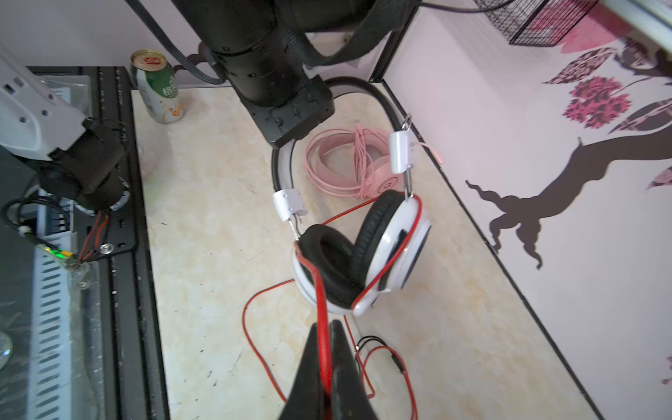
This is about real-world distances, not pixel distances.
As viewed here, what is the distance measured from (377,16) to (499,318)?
2.081ft

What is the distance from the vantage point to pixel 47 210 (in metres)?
0.366

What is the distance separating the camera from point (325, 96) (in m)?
0.193

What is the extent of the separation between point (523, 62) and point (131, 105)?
0.842 m

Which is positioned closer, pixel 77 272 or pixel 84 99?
pixel 77 272

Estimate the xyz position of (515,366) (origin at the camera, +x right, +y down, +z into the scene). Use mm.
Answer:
(382, 318, 475)

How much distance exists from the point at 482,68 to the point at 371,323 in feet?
2.009

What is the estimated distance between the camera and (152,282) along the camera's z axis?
1.213ft

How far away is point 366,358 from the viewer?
1.318 feet

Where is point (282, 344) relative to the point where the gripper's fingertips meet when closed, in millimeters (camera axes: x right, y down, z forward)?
(-68, 168, 283)

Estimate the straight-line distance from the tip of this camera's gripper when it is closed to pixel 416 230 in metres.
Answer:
0.144

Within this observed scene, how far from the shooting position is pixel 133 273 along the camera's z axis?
363 millimetres

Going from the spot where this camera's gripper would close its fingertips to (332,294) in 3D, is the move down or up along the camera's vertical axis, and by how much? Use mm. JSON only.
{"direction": "down", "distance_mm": 35}

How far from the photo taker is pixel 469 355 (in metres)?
0.459

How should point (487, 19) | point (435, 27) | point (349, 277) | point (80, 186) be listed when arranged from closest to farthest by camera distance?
point (349, 277) → point (80, 186) → point (487, 19) → point (435, 27)

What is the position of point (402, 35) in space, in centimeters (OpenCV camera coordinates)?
(24.0, -47.8, 73.6)

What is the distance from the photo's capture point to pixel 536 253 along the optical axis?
1.835 ft

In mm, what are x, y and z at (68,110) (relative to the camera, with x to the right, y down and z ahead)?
(-281, -90, 257)

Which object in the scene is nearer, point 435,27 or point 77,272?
point 77,272

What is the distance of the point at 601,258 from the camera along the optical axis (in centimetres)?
47.1

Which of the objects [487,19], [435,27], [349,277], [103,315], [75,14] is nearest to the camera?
[349,277]

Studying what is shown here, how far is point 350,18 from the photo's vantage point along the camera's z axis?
0.106m

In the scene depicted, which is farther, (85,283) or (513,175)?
(513,175)

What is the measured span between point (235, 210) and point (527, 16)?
2.280 feet

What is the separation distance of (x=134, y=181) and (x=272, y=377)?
39.2 cm

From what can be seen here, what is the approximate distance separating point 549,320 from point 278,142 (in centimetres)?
74.5

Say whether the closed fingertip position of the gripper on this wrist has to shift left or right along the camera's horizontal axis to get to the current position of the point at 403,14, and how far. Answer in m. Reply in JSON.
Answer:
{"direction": "right", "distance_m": 0.035}
